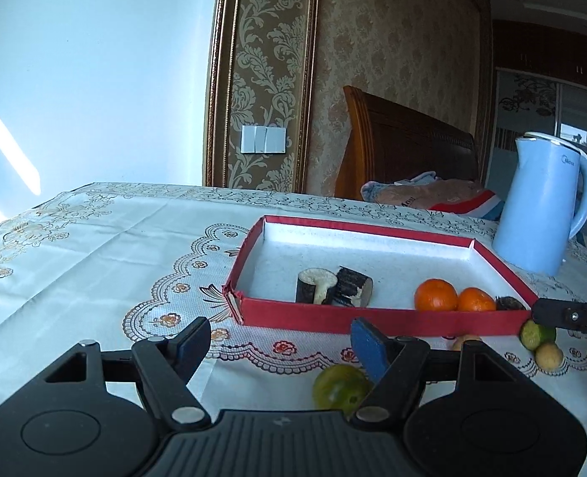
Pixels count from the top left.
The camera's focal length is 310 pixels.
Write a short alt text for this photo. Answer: Robot gripper facing a tabletop box of produce
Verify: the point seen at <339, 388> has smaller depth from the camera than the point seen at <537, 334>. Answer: yes
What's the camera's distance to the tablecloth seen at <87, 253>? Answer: 13 inches
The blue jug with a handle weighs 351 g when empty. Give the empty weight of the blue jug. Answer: 351 g
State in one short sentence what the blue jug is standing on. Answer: The blue jug is standing on the patterned tablecloth.
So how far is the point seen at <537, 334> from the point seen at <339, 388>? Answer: 8 inches
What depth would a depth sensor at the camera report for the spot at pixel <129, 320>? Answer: 9 inches
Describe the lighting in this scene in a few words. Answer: Bright indoor light
